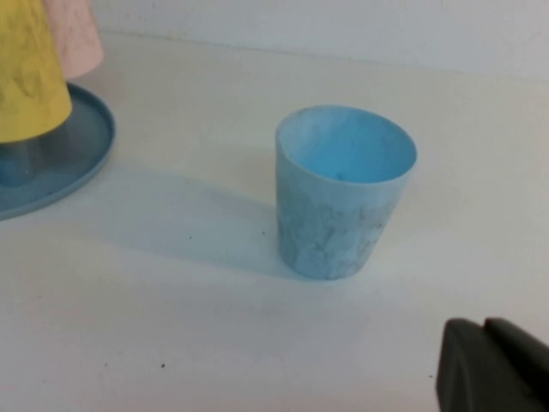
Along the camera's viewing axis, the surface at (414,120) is 0.499 m out.
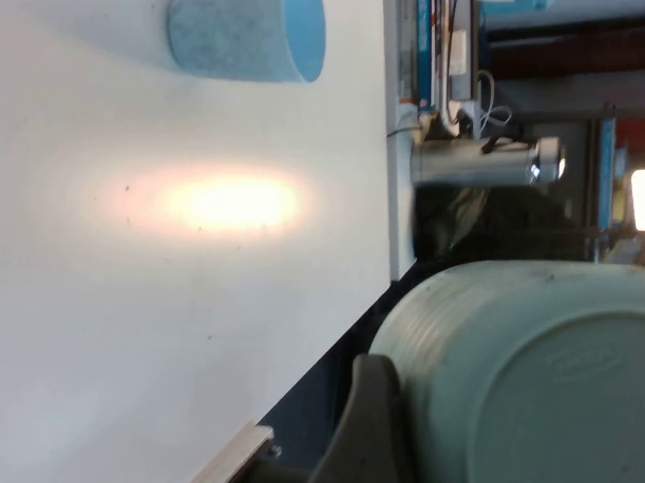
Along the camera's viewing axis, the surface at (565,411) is 0.089 m out.
